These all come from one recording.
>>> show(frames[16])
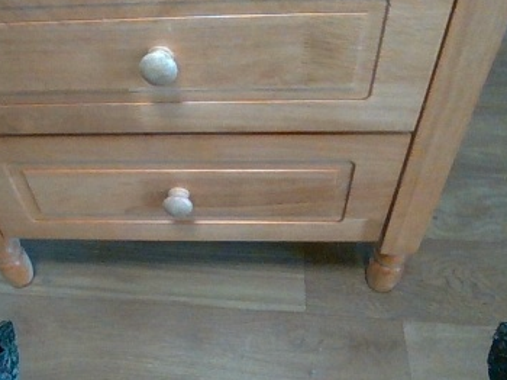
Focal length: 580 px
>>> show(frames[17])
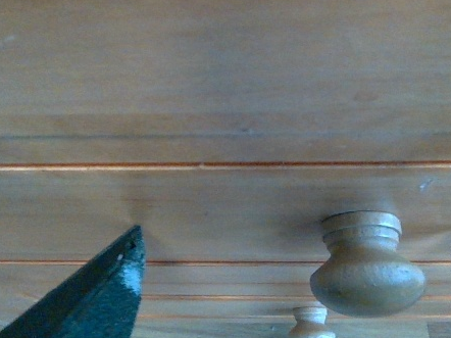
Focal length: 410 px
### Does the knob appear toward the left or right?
Right.

